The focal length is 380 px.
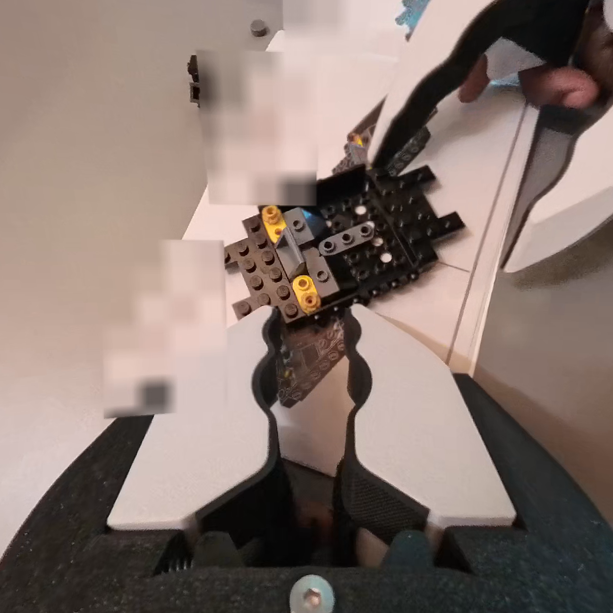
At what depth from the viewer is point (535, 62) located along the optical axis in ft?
0.543

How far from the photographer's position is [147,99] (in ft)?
0.642

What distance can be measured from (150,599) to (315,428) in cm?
9.2

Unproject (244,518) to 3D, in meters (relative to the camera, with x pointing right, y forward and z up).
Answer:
(-0.011, 0.068, -0.040)

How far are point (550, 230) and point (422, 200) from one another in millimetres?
53

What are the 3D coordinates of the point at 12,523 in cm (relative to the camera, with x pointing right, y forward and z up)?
(-10.3, 13.0, -7.7)

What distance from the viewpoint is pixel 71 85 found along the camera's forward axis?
7.92 inches

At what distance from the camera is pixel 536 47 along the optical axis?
0.494 ft

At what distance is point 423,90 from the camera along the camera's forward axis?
0.145m

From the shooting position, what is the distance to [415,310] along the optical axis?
5.93 inches

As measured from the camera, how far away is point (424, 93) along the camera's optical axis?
14.6 centimetres

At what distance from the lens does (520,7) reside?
5.13 inches

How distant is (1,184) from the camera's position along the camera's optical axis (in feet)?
0.597

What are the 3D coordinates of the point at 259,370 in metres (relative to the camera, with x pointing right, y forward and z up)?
(-0.012, 0.096, -0.017)
